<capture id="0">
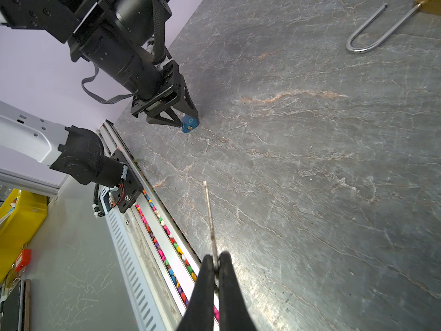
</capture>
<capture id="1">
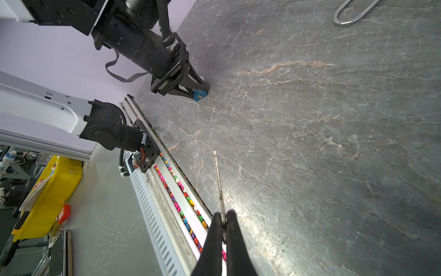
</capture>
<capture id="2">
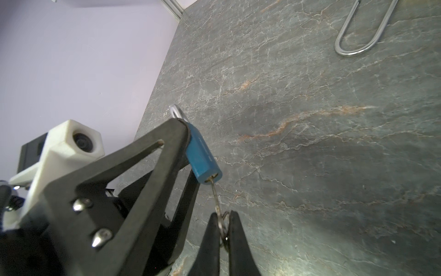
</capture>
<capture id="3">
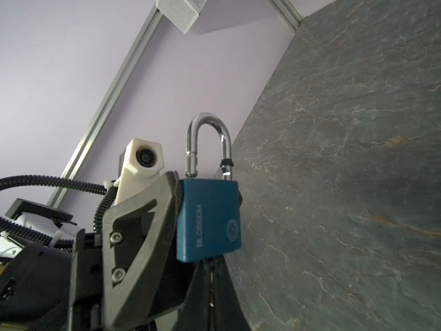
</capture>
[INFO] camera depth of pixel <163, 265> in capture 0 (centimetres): 31.3
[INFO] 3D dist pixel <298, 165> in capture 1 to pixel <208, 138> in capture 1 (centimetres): 18.2
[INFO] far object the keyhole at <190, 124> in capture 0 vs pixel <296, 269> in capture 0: keyhole at <190, 124> in capture 0
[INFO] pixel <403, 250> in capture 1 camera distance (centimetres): 14.7
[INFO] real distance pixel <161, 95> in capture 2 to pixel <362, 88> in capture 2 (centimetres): 50.6
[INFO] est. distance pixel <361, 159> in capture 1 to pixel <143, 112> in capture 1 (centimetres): 57.8
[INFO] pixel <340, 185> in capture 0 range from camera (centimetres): 22.4
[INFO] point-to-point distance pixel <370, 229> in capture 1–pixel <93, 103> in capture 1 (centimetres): 51.1
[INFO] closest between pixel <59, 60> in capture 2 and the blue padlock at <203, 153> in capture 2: blue padlock at <203, 153> in capture 2
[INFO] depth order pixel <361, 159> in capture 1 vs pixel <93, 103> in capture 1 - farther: pixel <93, 103> in capture 1
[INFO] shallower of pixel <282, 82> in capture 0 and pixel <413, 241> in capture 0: pixel <413, 241> in capture 0
